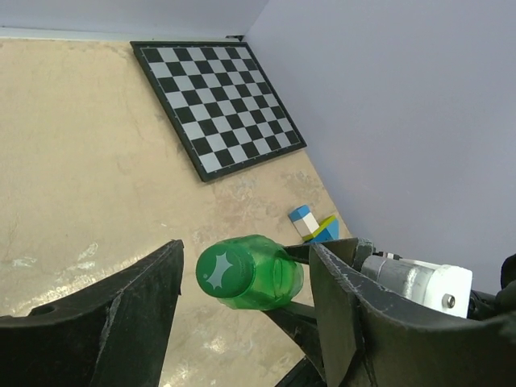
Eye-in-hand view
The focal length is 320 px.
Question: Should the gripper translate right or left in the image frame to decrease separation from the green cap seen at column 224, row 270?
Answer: left

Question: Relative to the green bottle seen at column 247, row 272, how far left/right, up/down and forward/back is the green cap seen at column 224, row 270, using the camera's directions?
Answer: left: 1.3cm, up: 0.2cm and back: 0.4cm

